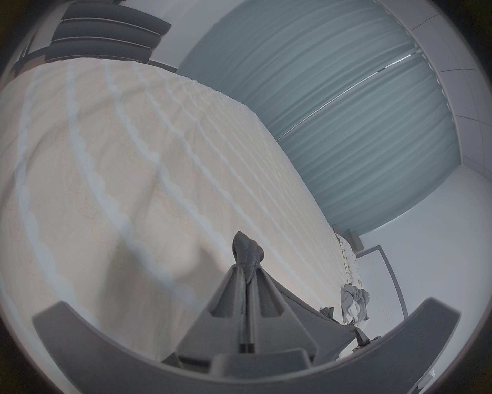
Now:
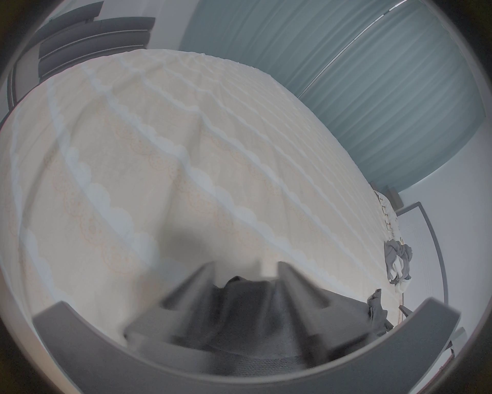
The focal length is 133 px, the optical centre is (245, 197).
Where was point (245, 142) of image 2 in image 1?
[201, 203]
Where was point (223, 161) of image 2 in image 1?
[170, 231]
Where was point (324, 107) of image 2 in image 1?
[299, 152]
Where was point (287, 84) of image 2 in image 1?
[269, 124]
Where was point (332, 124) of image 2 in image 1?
[303, 169]
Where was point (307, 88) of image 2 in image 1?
[287, 133]
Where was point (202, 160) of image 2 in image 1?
[147, 230]
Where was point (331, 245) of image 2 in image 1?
hidden
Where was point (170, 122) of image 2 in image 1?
[123, 174]
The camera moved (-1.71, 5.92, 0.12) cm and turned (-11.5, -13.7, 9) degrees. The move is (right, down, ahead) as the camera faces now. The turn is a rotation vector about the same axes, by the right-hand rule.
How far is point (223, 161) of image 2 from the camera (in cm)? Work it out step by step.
Match in image 1: (170, 231)
Lens distortion: too large to triangulate
Depth ≈ 15.0 cm
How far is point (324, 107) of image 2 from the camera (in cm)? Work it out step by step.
Match in image 1: (299, 152)
Lens distortion: too large to triangulate
Depth ≈ 103.3 cm
